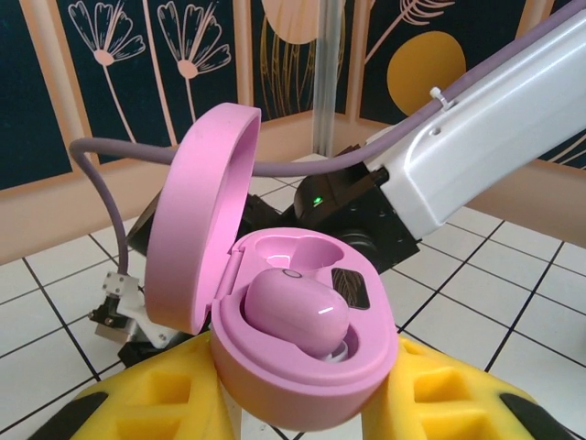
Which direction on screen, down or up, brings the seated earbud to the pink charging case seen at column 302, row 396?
down
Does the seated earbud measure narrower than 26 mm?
Yes
